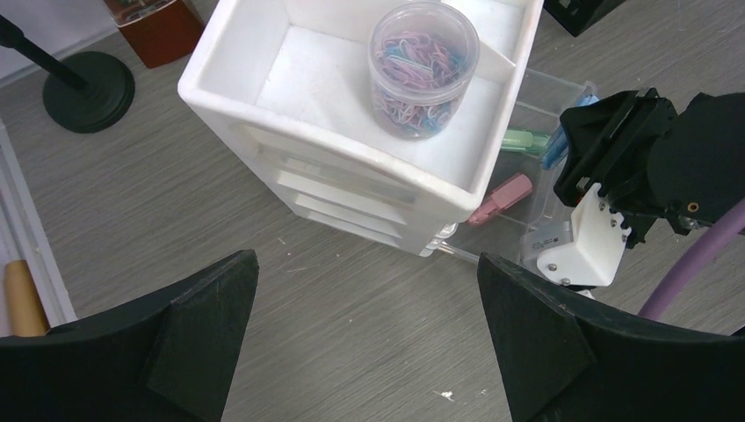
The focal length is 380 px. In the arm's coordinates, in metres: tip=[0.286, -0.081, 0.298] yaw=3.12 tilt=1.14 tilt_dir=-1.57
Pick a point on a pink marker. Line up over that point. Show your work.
Pink marker: at (510, 192)
Where the gripper would land: (379, 296)
Gap right in the picture: about 0.148 m
Gap up in the picture: about 0.110 m
Picture right, in the arm's axes = (cos(yaw), sin(yaw)) = (cos(3.12), sin(3.12)) = (-1.000, 0.022)
Picture up, in the arm's axes = (-sin(yaw), cos(yaw)) = (-0.022, -1.000)
Move = gap right * picture right + gap up * picture up = 0.148 * (-1.000, 0.022) + 0.110 * (-0.022, -1.000) = (-0.150, -0.107) m
New position = tip + move = (0.286, -0.081) + (-0.150, -0.107) = (0.136, -0.188) m
Length of the move = sqrt((-0.150)^2 + (-0.107)^2) = 0.184 m
Lined up before the move (within 0.02 m)? 0.184 >= 0.02, so no
